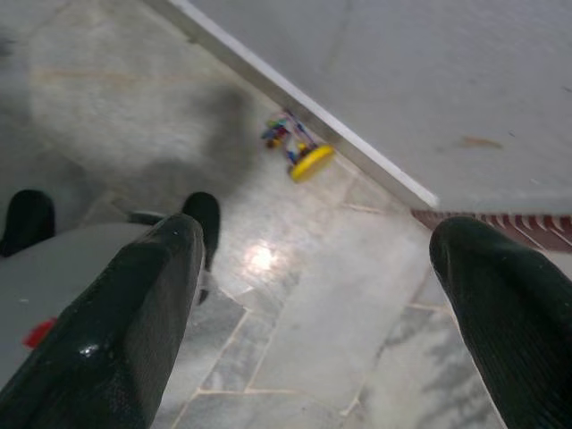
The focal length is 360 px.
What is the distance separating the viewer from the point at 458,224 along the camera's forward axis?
0.093m

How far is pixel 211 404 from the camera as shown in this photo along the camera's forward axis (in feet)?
2.134

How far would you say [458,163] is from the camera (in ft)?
1.425

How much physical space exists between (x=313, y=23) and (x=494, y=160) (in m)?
0.234

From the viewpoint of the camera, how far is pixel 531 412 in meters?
0.064

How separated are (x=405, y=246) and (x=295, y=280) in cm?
21.5

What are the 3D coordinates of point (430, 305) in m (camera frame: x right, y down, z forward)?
(0.275, 0.178, 0.690)

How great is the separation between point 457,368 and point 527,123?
1.851 ft

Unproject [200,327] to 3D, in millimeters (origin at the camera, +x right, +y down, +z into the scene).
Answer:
(-150, 206, 646)

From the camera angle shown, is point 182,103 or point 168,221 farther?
point 182,103

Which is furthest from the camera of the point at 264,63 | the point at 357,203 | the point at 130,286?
the point at 357,203

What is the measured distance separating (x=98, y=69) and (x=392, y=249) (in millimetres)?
605

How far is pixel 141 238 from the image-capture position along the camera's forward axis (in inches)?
3.12

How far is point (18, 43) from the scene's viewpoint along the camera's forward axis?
0.601 meters

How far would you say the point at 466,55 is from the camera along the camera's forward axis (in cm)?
27.6

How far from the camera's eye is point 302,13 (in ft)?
1.206

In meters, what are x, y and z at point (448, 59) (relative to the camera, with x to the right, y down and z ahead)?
(0.132, -0.122, 0.293)

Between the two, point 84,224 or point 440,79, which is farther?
point 84,224

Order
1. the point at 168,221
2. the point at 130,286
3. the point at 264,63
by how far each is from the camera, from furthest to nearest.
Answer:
the point at 264,63, the point at 168,221, the point at 130,286

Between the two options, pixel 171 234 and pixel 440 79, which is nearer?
pixel 171 234

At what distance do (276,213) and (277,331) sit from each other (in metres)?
0.214

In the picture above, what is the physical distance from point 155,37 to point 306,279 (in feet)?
1.628

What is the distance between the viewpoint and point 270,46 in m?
0.482
